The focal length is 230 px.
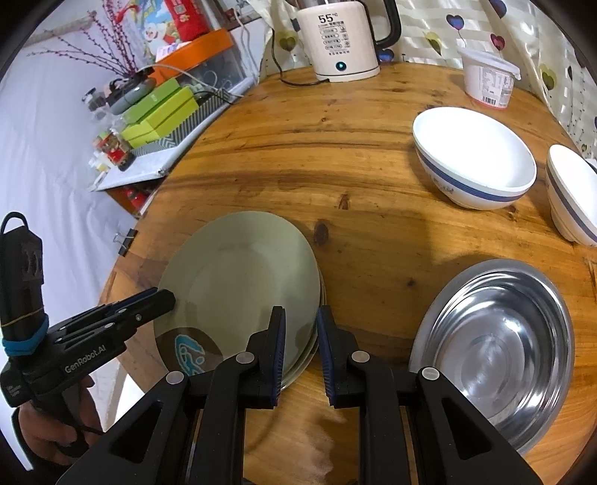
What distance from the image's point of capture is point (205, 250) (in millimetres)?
198

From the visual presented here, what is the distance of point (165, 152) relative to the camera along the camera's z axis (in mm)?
455

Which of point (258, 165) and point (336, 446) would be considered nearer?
point (336, 446)

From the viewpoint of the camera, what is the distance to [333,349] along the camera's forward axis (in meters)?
0.084

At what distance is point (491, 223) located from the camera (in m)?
0.148

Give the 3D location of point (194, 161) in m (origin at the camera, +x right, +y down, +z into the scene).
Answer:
(-0.182, -0.162, 0.352)

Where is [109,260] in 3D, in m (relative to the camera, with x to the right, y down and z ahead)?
(-0.953, 0.038, 0.873)

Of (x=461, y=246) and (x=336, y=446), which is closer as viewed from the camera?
(x=336, y=446)

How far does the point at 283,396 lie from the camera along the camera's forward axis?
141 millimetres

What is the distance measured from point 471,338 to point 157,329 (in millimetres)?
243

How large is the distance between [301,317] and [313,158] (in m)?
0.189

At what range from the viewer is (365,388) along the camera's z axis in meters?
0.062

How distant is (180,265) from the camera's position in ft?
0.635

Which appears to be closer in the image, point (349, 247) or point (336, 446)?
point (336, 446)

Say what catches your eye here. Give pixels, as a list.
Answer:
- steel bowl (496,347)
- smaller (571,194)
- larger (474,160)
- white tub (489,77)

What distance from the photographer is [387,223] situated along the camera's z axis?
182 mm

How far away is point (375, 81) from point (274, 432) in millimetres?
528

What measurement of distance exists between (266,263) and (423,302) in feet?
0.397
